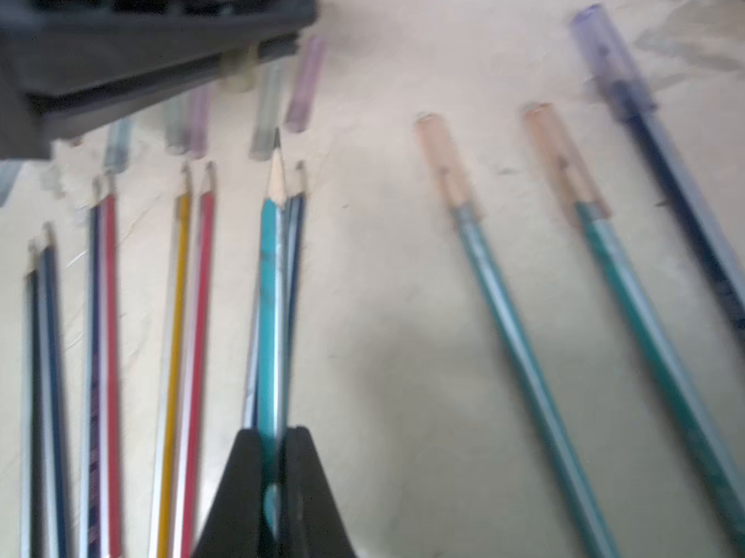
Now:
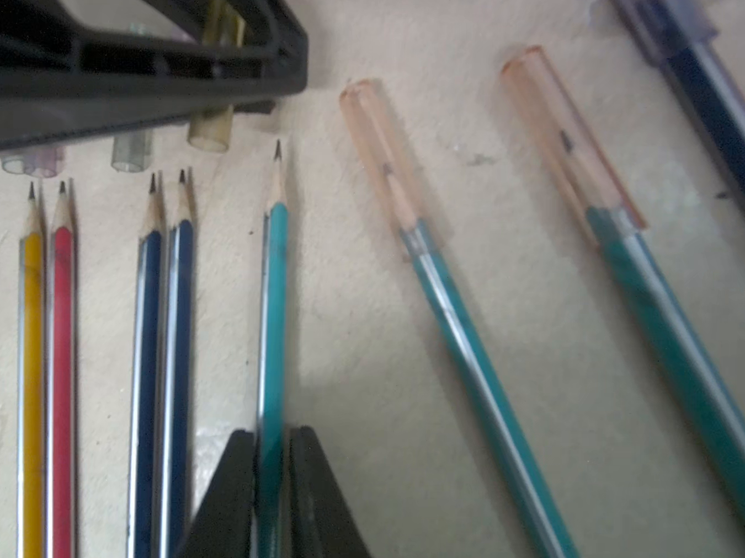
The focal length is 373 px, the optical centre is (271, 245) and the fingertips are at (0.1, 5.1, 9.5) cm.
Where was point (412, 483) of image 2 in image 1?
[450, 373]
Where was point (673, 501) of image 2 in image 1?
[631, 407]
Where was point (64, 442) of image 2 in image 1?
[198, 338]
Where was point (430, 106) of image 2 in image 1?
[475, 135]
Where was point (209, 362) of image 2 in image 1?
[310, 289]
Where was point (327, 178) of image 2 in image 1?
[401, 176]
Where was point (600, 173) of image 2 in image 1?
[582, 182]
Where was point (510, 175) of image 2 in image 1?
[526, 182]
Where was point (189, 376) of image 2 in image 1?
[294, 297]
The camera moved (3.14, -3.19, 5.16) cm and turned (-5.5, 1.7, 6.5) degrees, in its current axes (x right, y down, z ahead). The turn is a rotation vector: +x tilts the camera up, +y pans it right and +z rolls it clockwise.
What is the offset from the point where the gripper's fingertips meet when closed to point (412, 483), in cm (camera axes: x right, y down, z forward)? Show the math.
In image 1: (450, 373)
Lens distortion: small
With the camera's turn undone = (450, 373) rotated by (5.5, -1.7, -6.5) degrees = (443, 313)
Disparity in y = 313 - 483 = -170 px
Pixels from centre = 313 - 245 = 68 px
Depth = (focal length * move down - pixels from centre * move ahead) / disparity = (373 * (-3.19) - 68 * 5.16) / (-170) = (-1189.87 - 350.88) / (-170) = -1540.75 / (-170) = 9.1 cm
Right of the camera: about 3.4 cm
Down from the camera: about 5.4 cm
From the fingertips = (right, down, depth) - fingertips = (3.4, 5.4, 9.1) - (0.1, 5.1, 9.5) = (3.3, 0.3, -0.4) cm
Would the fingertips close on that exact spot? maybe
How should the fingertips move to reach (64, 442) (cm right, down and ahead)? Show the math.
In image 1: (198, 338)
Lens distortion: small
With the camera's turn undone = (198, 338) rotated by (5.5, -1.7, -6.5) degrees = (197, 309)
Disparity in x = 197 - 64 = 133 px
Pixels from centre = 197 - 271 = -74 px
Depth = (focal length * move right - pixels from centre * move ahead) / disparity = (373 * 3.14 - (-74) * 5.16) / 133 = (1171.22 - (-381.84)) / 133 = 1553.06 / 133 = 11.7 cm
Right of the camera: about -6.5 cm
Down from the camera: about 5.8 cm
From the fingertips = (right, down, depth) - fingertips = (-6.5, 5.8, 11.7) - (0.1, 5.1, 9.5) = (-6.6, 0.7, 2.2) cm
Would the fingertips close on that exact spot? no
